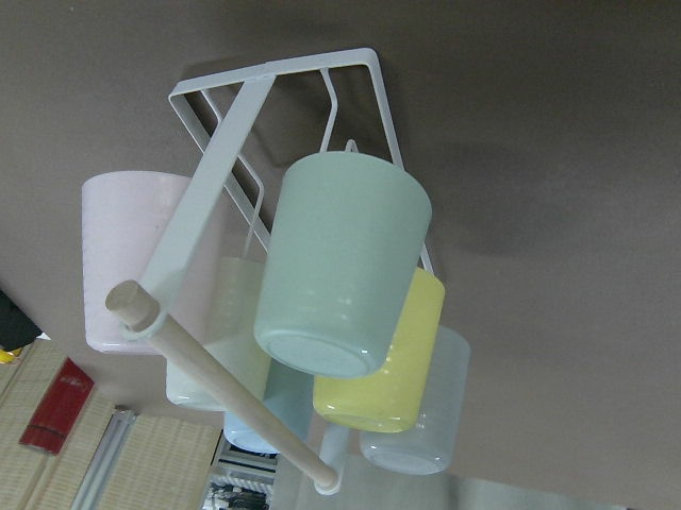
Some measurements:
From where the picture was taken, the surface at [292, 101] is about 29.6 cm away.
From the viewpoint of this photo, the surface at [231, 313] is 27.6 cm away.
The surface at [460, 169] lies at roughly 31.2 cm from the camera.
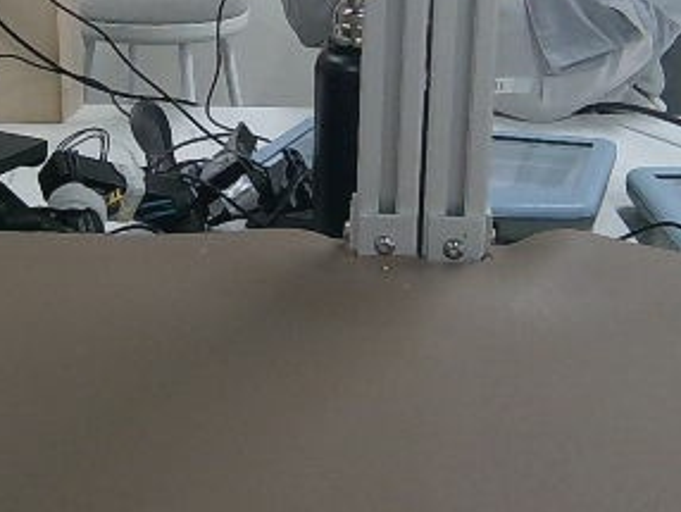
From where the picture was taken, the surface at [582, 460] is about 39.3 cm away.
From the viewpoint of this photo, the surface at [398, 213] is 53.4 cm away.
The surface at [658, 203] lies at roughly 85.6 cm from the camera.
